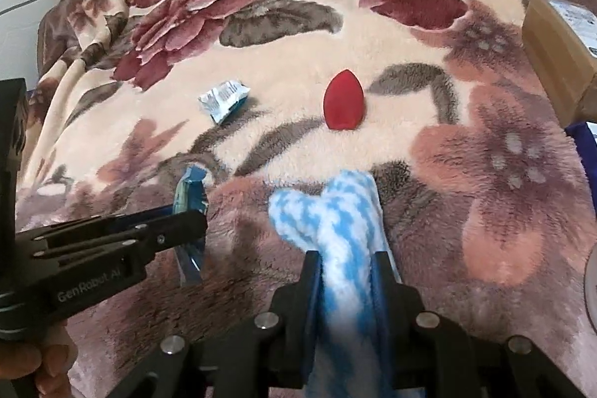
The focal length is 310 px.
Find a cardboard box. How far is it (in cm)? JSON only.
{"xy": [582, 57], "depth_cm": 19.0}
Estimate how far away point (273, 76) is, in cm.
34.3
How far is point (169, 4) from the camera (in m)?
0.695
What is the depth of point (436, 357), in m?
0.063
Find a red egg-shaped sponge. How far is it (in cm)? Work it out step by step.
Location: (343, 107)
Endpoints: (323, 101), (365, 99)
Size in pixels = sqrt((365 - 323)^2 + (101 - 99)^2) = 42 px
Physical size ≈ 4.0 cm
Depth = focal length * physical size / size in pixels = 310 * 4.0 / 42 = 29.5 cm
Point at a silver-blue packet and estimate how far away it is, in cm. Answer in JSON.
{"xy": [224, 99], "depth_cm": 29.7}
